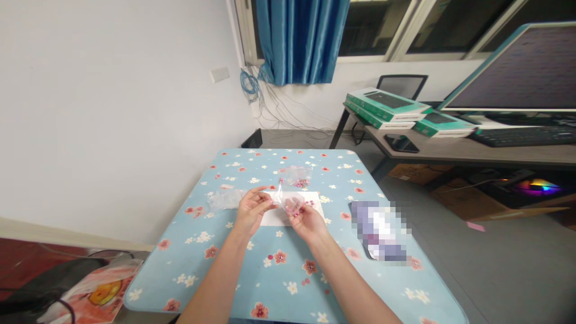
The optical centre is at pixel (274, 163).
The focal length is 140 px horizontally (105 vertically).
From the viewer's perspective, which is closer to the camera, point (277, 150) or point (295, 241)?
point (295, 241)

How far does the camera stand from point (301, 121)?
6.969 feet

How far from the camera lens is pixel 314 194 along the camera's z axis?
0.441 m

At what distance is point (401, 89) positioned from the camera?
1.531 metres

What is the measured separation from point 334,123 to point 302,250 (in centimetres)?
226.9

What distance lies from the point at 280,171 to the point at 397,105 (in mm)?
696

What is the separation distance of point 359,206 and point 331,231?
12.0 cm

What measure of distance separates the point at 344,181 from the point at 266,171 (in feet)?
0.902

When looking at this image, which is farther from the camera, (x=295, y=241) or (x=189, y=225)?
(x=189, y=225)

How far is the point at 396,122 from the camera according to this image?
64.3cm

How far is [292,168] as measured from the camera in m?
0.528

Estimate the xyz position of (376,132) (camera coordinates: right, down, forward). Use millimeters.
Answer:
(463, -186, 652)

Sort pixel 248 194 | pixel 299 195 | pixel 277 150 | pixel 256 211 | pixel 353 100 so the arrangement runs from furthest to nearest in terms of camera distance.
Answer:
pixel 353 100, pixel 277 150, pixel 299 195, pixel 248 194, pixel 256 211

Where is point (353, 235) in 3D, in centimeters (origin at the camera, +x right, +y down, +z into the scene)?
(18.8, 22.9, 34.3)

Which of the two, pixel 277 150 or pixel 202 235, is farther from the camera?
pixel 277 150

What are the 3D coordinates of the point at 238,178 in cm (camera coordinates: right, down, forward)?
(-12.9, 7.3, 51.0)

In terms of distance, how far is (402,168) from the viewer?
123.9 cm

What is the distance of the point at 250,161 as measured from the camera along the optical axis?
0.586m

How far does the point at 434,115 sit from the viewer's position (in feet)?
2.236

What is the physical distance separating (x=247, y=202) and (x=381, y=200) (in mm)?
389

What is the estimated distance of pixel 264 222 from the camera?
37.7 cm

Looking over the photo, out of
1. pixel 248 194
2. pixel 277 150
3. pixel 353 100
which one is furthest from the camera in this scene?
pixel 353 100

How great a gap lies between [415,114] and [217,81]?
3.922 feet
